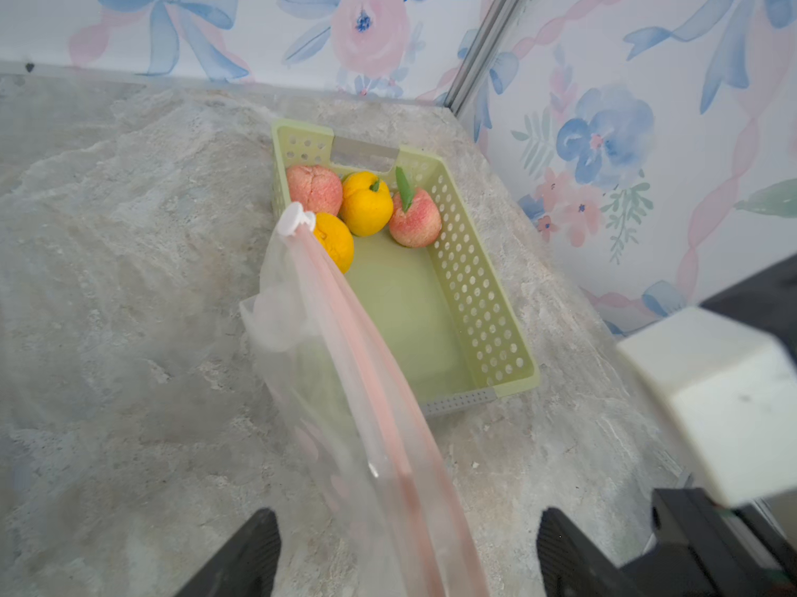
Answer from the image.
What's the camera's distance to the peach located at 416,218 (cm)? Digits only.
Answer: 42
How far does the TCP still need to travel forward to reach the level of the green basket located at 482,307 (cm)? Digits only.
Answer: 30
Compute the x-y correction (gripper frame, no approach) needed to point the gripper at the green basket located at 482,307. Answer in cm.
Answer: right 8; down 8
